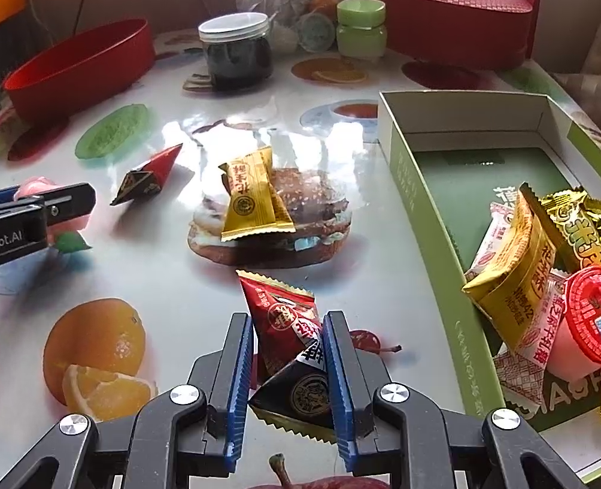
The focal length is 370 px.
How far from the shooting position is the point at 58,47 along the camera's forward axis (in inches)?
16.44

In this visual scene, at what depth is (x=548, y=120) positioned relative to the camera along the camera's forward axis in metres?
0.234

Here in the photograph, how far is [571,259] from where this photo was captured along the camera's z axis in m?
0.156

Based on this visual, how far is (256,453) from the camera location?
0.131 metres

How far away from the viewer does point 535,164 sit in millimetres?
225

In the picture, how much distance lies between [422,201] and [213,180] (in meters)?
0.137

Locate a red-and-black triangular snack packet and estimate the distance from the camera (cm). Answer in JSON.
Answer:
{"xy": [285, 336], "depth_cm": 11.0}

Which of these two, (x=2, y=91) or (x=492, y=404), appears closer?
(x=492, y=404)

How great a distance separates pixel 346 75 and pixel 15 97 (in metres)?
0.386

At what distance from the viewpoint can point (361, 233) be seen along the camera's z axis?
20.0cm

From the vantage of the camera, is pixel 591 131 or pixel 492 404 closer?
pixel 492 404

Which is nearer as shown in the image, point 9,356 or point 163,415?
point 163,415

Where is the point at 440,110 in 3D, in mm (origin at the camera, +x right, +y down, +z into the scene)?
(102, -95, 240)

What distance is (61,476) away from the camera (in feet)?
0.154

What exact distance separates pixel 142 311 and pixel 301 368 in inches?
4.34

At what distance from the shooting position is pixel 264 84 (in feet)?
1.085

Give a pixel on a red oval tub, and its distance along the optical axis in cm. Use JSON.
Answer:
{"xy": [82, 69], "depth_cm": 31.5}

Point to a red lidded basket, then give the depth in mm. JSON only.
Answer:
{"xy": [450, 0], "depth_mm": 297}

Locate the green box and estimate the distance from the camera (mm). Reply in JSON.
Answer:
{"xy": [411, 180], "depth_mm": 186}

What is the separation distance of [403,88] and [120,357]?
0.309 m

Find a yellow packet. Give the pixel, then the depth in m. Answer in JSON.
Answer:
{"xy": [252, 195], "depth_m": 0.201}

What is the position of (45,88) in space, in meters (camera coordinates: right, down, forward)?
(-0.279, -0.169, 0.307)
